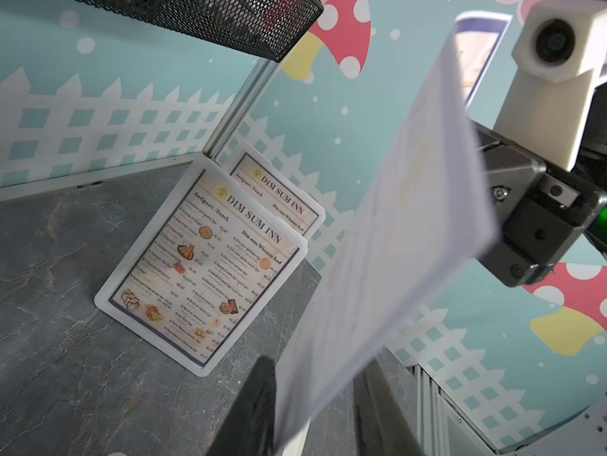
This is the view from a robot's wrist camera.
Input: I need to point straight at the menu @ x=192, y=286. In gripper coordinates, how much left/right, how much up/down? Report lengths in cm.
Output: left: 14.5 / down: 17.9
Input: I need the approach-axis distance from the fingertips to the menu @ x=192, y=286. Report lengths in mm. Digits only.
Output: 234
